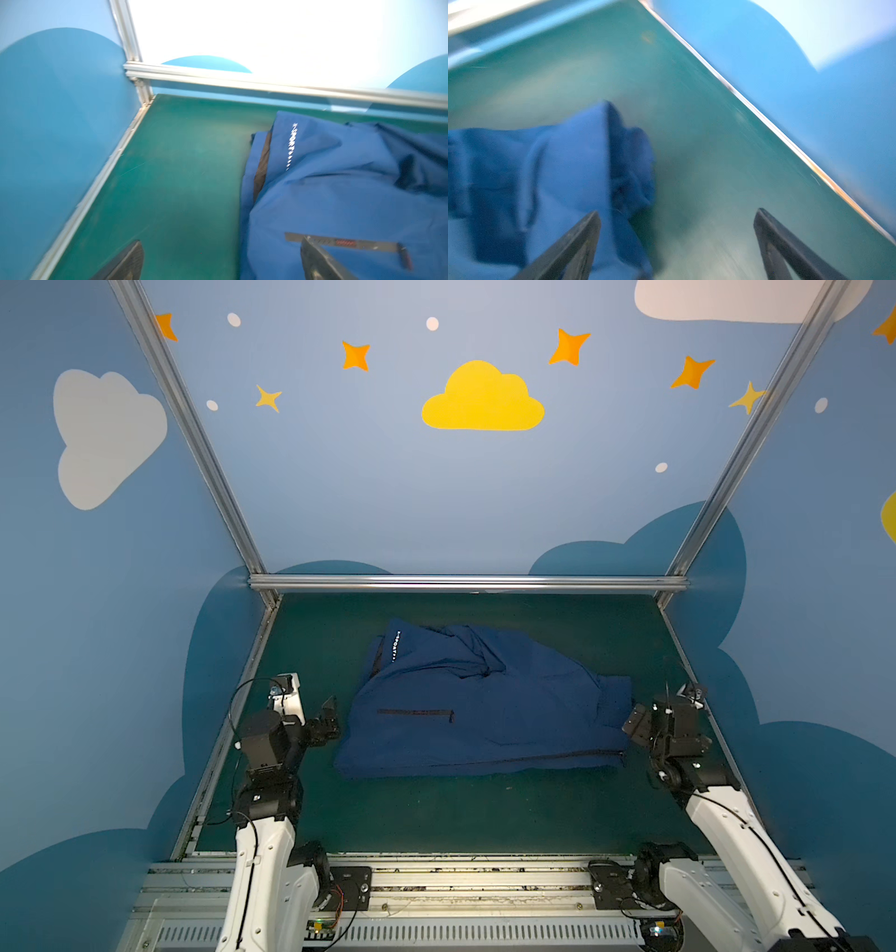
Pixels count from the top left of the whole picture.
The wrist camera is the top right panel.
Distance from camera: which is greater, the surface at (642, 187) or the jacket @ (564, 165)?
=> the surface at (642, 187)
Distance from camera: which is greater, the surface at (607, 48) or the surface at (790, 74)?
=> the surface at (607, 48)
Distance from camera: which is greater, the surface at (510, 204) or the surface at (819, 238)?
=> the surface at (819, 238)
